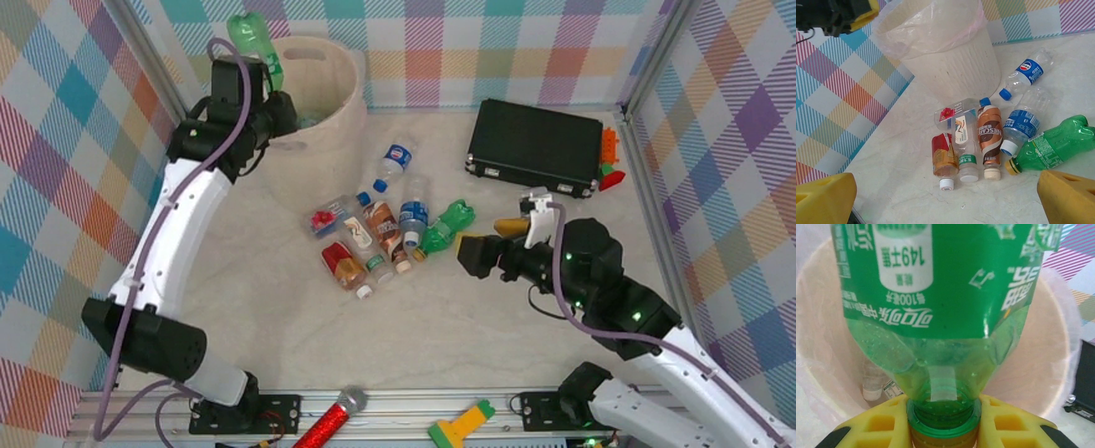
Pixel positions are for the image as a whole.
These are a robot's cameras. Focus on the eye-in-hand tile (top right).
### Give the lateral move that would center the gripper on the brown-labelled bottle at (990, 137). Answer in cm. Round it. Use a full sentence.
The lateral move that lines the hand up with the brown-labelled bottle at (990, 137) is 10 centimetres right.

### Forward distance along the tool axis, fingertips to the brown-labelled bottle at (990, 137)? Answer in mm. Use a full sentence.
The approach depth from the fingertips to the brown-labelled bottle at (990, 137) is about 259 millimetres.

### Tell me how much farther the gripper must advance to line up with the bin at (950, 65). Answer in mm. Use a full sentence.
The approach-axis offset between the TCP and the bin at (950, 65) is 364 millimetres.

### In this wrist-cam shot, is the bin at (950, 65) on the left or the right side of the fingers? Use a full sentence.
The side of the gripper that the bin at (950, 65) is on is the right.

